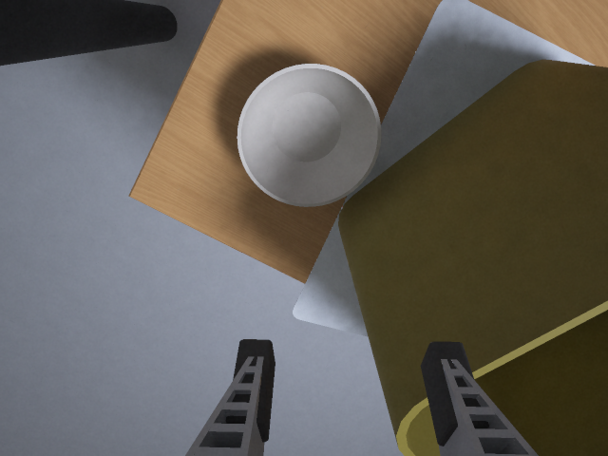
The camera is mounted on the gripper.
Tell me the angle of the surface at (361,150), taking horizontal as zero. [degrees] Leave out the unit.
63
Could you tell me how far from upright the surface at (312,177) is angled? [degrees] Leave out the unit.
38
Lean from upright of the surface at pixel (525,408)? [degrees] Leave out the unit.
0
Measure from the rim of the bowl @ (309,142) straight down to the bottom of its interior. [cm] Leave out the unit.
5
